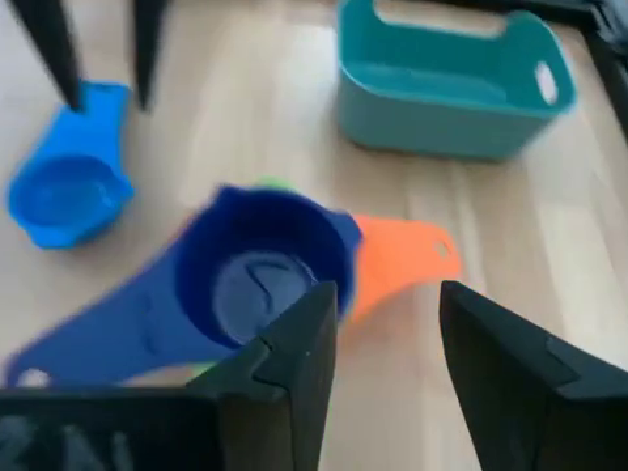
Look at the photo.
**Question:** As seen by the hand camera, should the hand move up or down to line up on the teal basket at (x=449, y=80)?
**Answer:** Up.

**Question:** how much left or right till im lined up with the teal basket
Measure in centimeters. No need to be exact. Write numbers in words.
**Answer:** Seven centimetres right.

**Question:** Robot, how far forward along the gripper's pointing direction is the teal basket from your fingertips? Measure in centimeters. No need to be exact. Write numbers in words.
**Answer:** Twenty-seven centimetres.

